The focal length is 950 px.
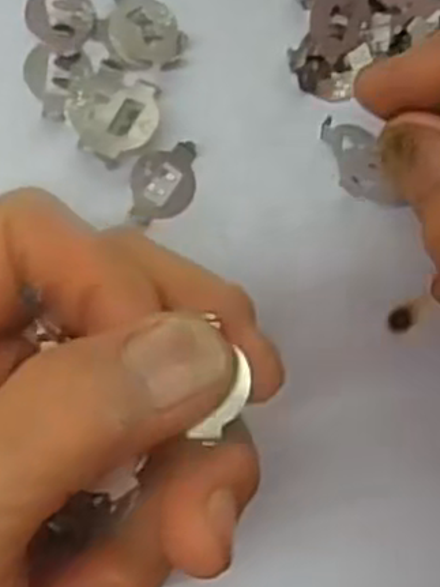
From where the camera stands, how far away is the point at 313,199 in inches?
9.53

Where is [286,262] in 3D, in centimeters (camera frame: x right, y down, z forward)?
(1.7, -0.8, 24.0)

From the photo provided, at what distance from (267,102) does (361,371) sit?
7.3 centimetres

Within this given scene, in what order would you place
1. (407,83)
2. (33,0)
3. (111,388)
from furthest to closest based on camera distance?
(33,0)
(407,83)
(111,388)

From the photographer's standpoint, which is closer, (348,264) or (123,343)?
(123,343)

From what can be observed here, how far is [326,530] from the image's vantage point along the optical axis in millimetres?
243

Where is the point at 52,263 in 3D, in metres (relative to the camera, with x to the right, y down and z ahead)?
(-0.031, -0.006, 0.176)

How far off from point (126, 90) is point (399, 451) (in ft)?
0.38

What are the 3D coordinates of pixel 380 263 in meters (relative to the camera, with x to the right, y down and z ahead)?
(0.041, -0.008, 0.243)

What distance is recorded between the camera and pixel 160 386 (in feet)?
0.52

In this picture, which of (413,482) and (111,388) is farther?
(413,482)

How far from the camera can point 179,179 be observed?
235 millimetres

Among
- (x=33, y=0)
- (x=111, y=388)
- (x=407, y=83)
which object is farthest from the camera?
(x=33, y=0)

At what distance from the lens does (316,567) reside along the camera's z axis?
9.53 inches

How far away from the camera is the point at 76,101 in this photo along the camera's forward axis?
0.23 m

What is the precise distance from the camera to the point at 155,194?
0.23m

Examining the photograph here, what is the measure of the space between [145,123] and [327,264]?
58 mm

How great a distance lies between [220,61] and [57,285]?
0.09 metres

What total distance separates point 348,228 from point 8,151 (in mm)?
86

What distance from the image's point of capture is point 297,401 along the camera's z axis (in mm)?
244

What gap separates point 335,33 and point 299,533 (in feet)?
0.42

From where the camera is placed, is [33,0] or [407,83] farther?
[33,0]

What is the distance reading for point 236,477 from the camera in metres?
0.17
